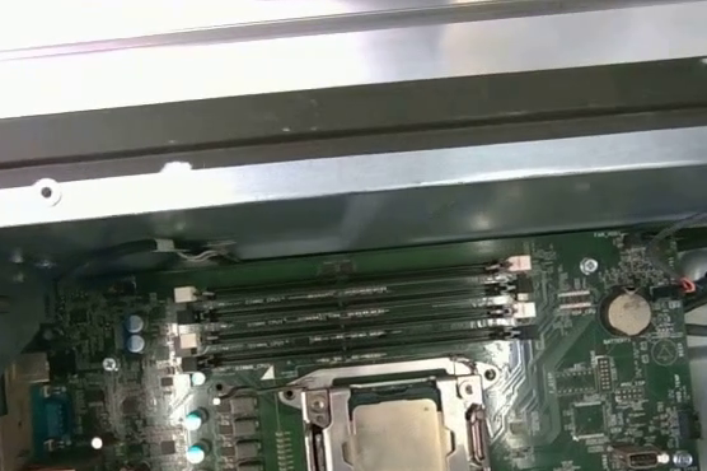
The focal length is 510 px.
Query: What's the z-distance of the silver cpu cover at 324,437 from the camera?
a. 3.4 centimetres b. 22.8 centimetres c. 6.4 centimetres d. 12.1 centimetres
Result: b. 22.8 centimetres
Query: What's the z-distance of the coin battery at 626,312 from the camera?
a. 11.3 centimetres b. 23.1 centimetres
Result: b. 23.1 centimetres
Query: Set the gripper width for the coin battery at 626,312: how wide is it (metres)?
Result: 0.023 metres
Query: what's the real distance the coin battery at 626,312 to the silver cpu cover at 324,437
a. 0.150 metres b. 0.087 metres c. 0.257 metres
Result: a. 0.150 metres
